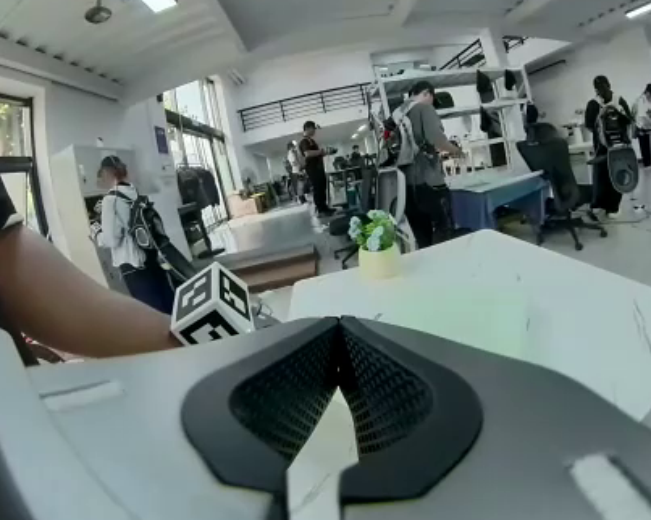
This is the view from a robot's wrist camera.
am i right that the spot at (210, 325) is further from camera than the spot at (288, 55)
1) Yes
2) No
2

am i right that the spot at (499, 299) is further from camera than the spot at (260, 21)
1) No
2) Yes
1

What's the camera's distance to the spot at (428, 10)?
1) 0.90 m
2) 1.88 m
2

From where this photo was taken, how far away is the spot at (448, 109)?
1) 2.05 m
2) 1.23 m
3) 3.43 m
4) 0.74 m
1

